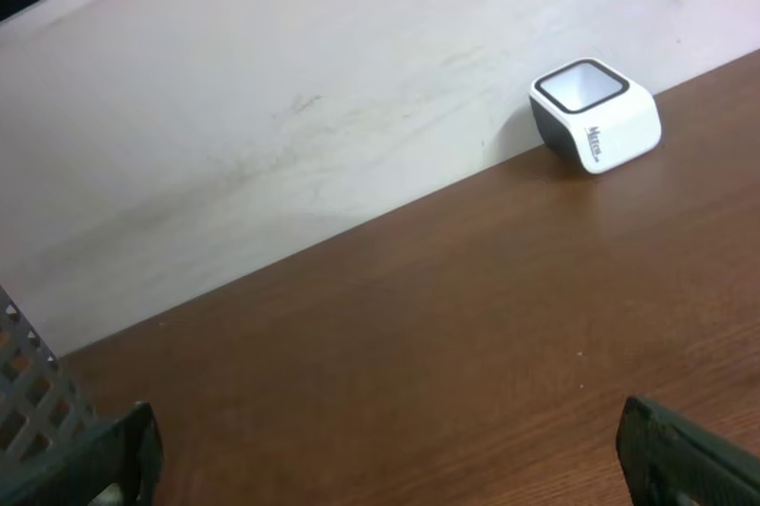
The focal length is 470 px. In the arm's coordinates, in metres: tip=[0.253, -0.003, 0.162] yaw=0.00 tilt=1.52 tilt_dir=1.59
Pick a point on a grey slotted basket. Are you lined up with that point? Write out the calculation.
Grey slotted basket: at (12, 410)
Where the gripper would land if it went straight down: below the image
Error right in the image: about -0.279 m
Error up in the image: about 0.140 m
Image right, in the arm's axes = (cos(yaw), sin(yaw)) = (cos(0.00), sin(0.00)) = (1.000, 0.000)
Image up, in the arm's axes = (-sin(yaw), cos(yaw)) = (0.000, 1.000)
Move = error right * image right + error up * image up = -0.279 * (1.000, 0.000) + 0.140 * (0.000, 1.000) = (-0.279, 0.140) m
Goal = tip + move = (0.253, -0.003) + (-0.279, 0.140) = (-0.026, 0.137) m
Distance to move = sqrt((-0.279)^2 + 0.140^2) = 0.312 m
Lined up (within 0.02 m)? 0.312 >= 0.02, so no
